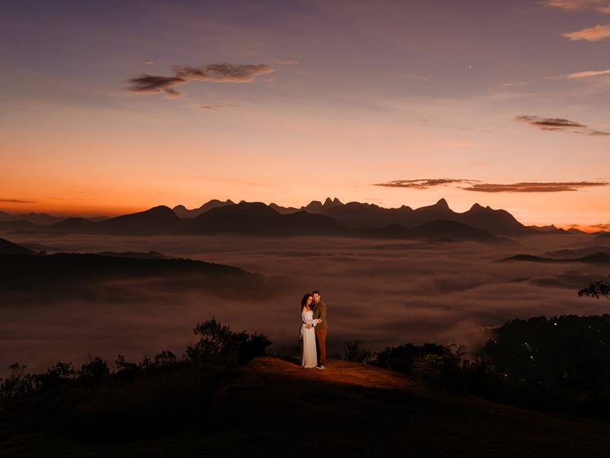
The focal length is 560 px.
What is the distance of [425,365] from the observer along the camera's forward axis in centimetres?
1566

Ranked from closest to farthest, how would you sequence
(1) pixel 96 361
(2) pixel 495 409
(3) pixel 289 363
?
(2) pixel 495 409
(3) pixel 289 363
(1) pixel 96 361

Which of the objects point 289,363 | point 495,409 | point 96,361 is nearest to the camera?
point 495,409

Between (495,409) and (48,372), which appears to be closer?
(495,409)

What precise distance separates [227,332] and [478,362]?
353 inches

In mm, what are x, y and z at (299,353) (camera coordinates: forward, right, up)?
(18702, -168, -4189)

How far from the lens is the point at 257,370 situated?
602 inches

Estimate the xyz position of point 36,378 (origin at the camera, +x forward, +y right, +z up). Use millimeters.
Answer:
(22831, -10961, -6103)

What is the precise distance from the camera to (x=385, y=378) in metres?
16.4

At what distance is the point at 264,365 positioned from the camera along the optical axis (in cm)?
1656

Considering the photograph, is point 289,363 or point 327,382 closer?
point 327,382

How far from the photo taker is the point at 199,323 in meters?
21.2

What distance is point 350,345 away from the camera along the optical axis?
23901 mm

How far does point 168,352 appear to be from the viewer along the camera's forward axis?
2098 cm

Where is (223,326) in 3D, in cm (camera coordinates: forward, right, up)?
(2135, -312, -374)

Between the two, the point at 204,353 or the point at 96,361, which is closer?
the point at 204,353

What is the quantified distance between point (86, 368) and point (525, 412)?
58.2ft

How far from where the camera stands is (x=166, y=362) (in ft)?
62.6

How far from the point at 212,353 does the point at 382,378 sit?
6082 mm

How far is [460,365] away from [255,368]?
5877 millimetres

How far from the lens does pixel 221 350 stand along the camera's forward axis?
19.5 meters

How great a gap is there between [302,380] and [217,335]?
280 inches

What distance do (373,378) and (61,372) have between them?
54.0 ft
